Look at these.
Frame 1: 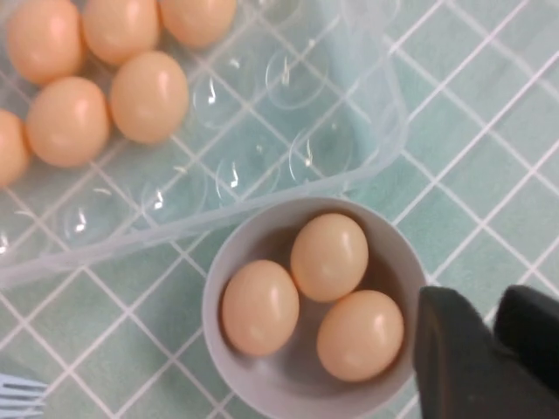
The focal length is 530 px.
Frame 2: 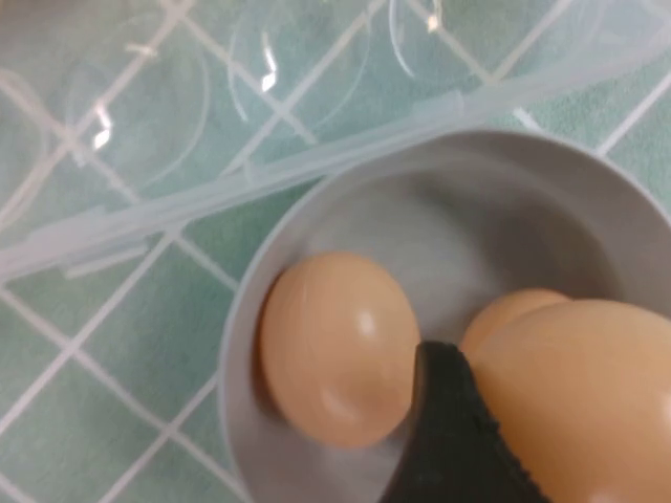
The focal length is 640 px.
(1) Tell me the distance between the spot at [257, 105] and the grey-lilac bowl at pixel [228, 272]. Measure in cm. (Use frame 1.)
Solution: 11.3 cm
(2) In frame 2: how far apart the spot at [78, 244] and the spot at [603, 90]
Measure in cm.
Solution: 16.2 cm
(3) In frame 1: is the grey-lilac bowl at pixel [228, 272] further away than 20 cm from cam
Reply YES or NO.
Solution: YES
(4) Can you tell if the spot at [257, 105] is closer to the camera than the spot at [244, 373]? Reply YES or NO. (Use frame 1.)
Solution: NO
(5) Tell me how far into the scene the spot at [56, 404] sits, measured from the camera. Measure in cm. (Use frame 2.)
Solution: 19.5 cm
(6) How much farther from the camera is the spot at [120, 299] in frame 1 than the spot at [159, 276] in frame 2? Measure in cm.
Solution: 12.9 cm
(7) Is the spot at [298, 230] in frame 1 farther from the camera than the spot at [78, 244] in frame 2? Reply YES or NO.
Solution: YES
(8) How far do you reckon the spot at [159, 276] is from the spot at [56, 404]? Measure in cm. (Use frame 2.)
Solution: 5.0 cm
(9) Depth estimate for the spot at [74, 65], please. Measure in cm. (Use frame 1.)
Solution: 32.2 cm
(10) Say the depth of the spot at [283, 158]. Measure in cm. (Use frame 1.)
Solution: 33.7 cm
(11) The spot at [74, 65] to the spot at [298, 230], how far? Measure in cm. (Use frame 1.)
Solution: 16.7 cm
